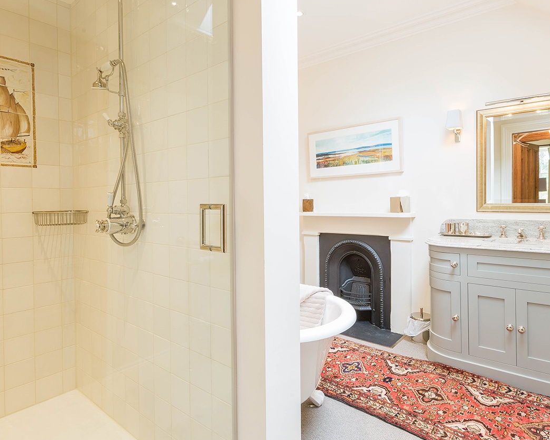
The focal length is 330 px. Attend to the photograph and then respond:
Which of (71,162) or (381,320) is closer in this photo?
(71,162)

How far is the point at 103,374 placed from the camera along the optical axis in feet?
5.43

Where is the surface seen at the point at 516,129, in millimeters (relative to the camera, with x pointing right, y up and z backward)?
(1920, 723, -2527)

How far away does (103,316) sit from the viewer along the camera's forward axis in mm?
1634

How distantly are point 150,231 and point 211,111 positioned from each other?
565 millimetres

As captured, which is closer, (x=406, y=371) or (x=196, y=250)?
(x=196, y=250)

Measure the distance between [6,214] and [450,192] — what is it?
303 centimetres

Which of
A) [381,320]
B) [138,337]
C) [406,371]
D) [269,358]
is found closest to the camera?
[269,358]

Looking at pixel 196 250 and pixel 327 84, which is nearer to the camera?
pixel 196 250

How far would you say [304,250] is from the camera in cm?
378

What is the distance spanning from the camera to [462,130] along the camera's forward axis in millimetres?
2754

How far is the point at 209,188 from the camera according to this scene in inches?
43.6

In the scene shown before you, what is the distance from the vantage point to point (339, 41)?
333cm

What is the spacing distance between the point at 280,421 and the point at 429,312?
2.39 metres

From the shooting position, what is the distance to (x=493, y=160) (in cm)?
262

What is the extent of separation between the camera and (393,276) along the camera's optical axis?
3161 millimetres

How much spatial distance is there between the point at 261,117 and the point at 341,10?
7.90 ft

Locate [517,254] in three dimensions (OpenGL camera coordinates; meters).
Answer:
(1.59, -0.23, -2.11)

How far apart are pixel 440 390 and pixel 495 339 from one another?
52 centimetres

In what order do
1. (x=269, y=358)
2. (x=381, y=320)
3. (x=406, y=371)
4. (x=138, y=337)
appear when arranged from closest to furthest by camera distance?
(x=269, y=358), (x=138, y=337), (x=406, y=371), (x=381, y=320)

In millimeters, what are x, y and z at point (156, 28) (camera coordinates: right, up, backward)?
(-445, 721, -1248)

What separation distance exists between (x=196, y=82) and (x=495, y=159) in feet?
8.38

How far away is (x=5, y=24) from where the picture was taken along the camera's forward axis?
1366 mm
